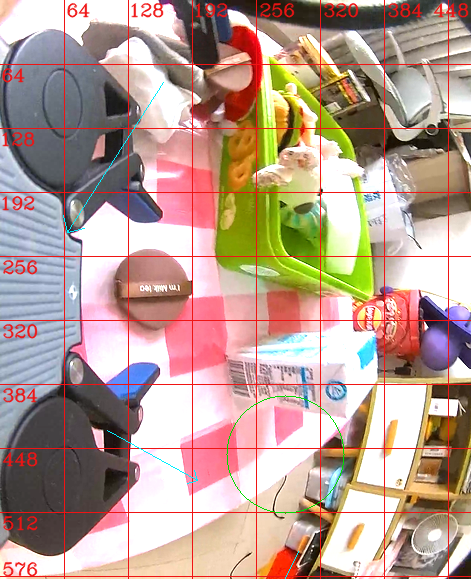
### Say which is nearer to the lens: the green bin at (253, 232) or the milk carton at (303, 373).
The milk carton.

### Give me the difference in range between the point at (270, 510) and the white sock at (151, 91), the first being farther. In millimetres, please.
542 millimeters.

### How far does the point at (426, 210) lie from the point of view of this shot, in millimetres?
1059 millimeters.

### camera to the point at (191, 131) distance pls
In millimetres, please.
211 millimeters.

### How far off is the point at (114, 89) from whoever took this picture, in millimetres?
62 millimeters.

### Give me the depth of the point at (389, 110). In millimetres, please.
737 millimeters.

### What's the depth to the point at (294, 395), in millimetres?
167 millimeters.

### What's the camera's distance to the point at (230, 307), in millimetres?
222 millimeters.

